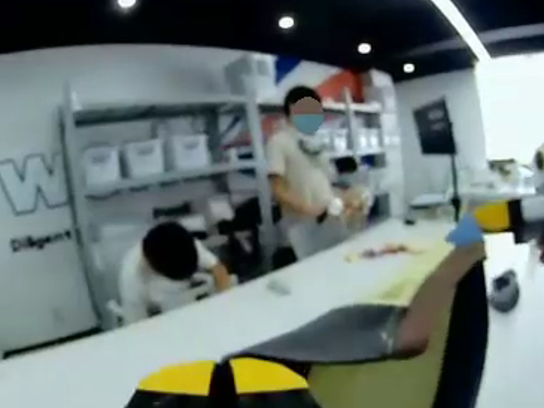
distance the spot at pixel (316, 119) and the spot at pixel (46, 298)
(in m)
2.44
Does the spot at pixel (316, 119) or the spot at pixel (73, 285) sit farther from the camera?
spot at pixel (73, 285)
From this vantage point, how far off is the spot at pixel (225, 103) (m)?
2.54
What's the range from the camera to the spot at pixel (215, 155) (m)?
3.09
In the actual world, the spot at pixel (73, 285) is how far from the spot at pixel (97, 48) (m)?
2.13
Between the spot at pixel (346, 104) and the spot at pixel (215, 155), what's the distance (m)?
1.74
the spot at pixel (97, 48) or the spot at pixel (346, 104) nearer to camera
spot at pixel (97, 48)
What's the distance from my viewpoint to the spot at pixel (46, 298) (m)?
2.01
